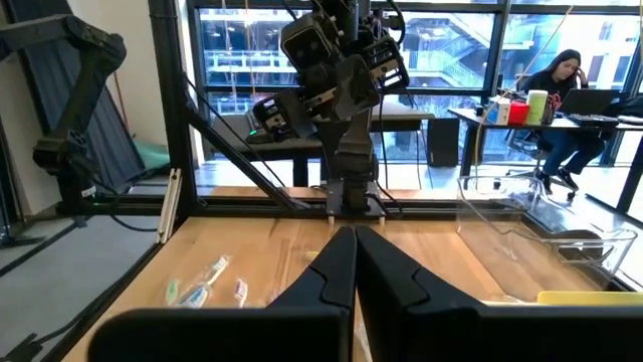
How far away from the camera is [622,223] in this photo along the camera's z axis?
8.295ft

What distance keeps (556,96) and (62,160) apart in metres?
2.802

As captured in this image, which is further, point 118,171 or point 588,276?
point 118,171

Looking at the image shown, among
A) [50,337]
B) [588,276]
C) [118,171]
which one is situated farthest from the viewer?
[118,171]

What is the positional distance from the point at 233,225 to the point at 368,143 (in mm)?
320

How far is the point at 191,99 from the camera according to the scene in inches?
24.83

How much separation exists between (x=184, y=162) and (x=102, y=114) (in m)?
2.715

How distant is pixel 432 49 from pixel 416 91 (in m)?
0.453

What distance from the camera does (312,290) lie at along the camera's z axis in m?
0.063

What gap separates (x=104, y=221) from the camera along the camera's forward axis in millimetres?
2440

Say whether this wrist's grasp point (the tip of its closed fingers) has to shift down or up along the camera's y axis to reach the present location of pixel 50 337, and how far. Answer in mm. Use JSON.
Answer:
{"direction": "down", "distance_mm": 160}

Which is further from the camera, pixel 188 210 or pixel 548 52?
pixel 548 52

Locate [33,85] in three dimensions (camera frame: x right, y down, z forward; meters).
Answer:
(-1.974, -0.631, 2.159)

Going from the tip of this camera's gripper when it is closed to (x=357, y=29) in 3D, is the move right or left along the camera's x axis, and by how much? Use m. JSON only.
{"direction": "right", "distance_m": 0.026}

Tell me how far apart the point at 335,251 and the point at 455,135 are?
3.564 metres

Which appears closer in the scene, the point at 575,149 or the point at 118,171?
the point at 575,149

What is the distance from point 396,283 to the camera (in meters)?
0.066

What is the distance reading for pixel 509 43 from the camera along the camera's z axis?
11.220 feet

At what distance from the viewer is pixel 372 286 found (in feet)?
0.260

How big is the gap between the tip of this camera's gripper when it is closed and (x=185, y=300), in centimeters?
39.8

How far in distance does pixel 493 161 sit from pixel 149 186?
11.349 ft

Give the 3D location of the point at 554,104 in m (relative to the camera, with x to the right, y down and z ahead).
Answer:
(1.596, -0.539, 2.284)

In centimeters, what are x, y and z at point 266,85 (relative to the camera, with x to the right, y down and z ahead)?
(-67.2, -103.0, 355.2)

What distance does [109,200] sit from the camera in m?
0.720

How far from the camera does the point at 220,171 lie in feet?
11.108

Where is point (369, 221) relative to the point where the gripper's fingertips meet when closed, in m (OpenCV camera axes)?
(0.075, 0.068, 0.575)

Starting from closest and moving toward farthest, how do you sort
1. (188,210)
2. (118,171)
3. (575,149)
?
1. (188,210)
2. (575,149)
3. (118,171)
